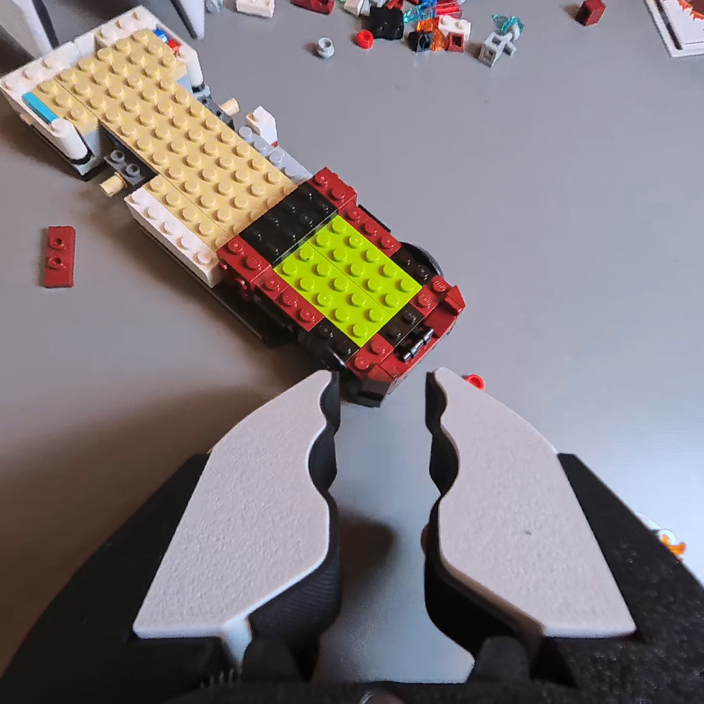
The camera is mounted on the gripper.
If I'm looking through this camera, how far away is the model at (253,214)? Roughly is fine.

around 17 cm

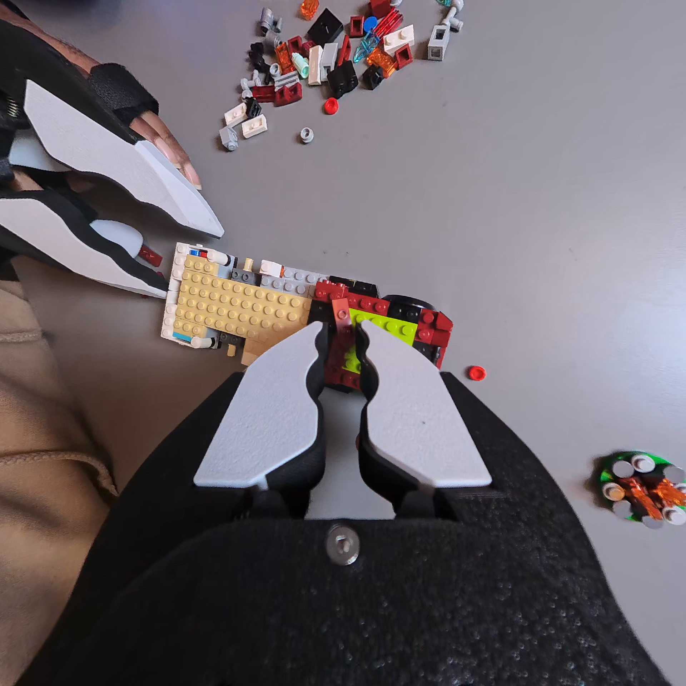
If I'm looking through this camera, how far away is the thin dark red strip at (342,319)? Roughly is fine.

around 15 cm

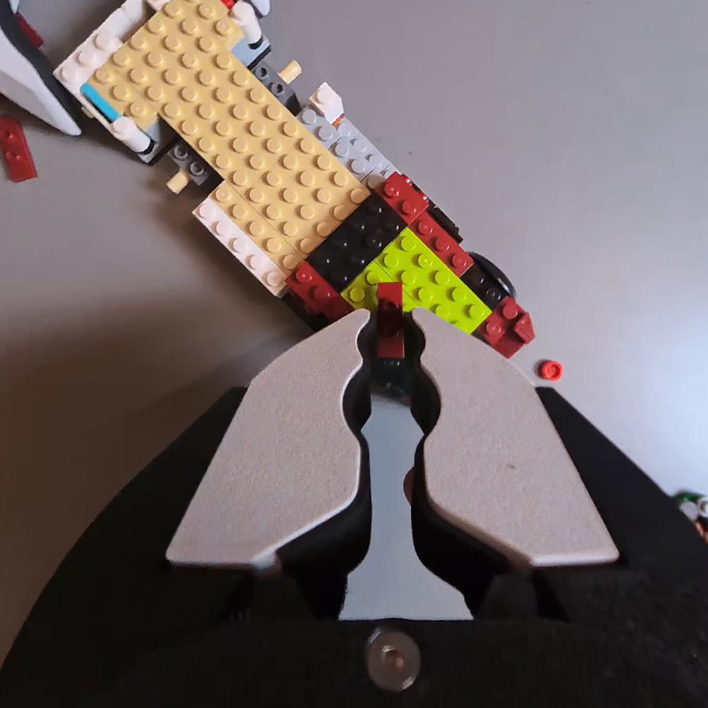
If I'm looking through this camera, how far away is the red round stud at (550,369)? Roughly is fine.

around 17 cm

